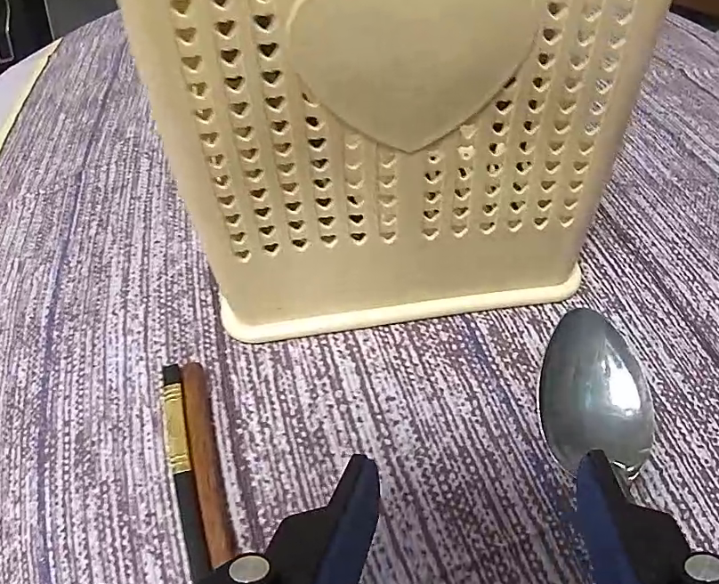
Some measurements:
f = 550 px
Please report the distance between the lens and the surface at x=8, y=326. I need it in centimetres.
~20.8 centimetres
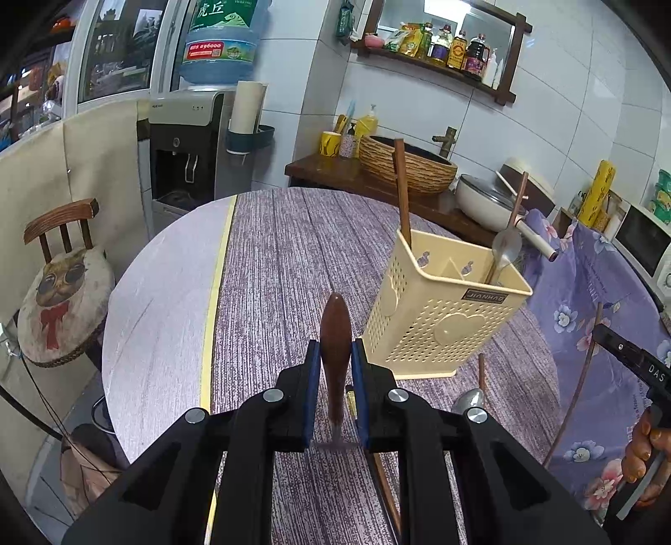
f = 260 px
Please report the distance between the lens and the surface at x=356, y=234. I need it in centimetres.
~52.1 centimetres
